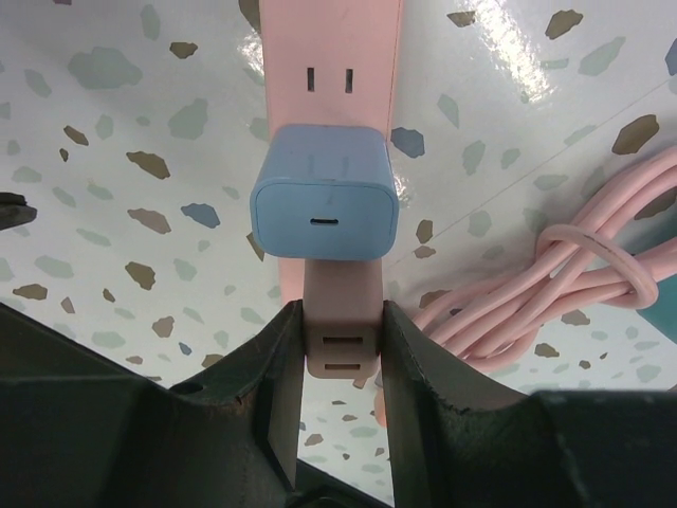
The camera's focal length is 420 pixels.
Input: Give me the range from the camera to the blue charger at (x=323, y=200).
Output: 11.7 centimeters or so.
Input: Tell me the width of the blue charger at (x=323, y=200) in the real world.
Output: It's about 4.1 centimeters across.
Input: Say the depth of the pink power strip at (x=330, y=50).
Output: I'd say 13.1 centimeters.
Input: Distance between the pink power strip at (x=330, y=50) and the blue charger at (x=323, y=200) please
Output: Close to 5.2 centimeters.
